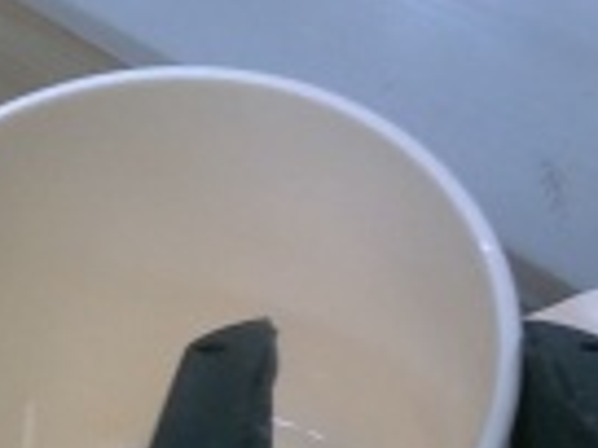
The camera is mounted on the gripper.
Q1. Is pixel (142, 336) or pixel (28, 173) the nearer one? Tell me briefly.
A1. Of pixel (142, 336) and pixel (28, 173), the shallower in depth is pixel (28, 173).

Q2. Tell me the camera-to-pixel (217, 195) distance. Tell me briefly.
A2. From where the picture was taken, pixel (217, 195) is about 0.14 m away.

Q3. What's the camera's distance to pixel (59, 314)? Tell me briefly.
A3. Seen from the camera, pixel (59, 314) lies at a depth of 0.15 m.

